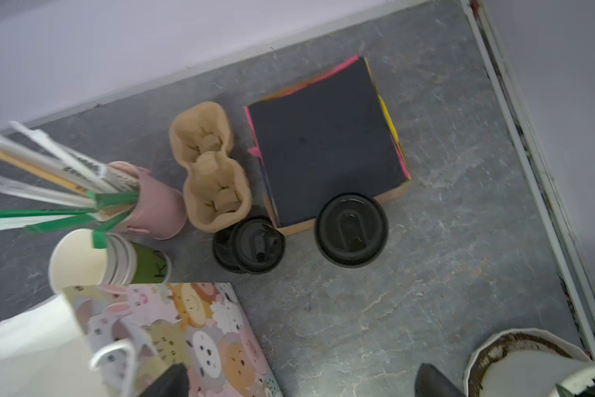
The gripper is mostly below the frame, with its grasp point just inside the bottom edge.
The gripper must shift which way to line up with the glossy plastic lid at column 351, row 223, left or right? -> Measured against the claw, the glossy plastic lid at column 351, row 223 lies right.
Left or right of the claw is the thin black sheet at column 322, row 130? -> Compared with the jaws, the thin black sheet at column 322, row 130 is off to the right.
Am I supposed to move up or down in my camera frame to point at the thin black sheet at column 322, row 130? -> To point right at the thin black sheet at column 322, row 130, the image-frame shift for the gripper is up.
In gripper-forward terms, how far away is the glossy plastic lid at column 351, row 223 from the tips? -> The remaining forward travel before the fingers are even with the glossy plastic lid at column 351, row 223 is 9.0 inches.
After going 33 inches forward, am I still short of the thin black sheet at column 322, row 130? -> nope
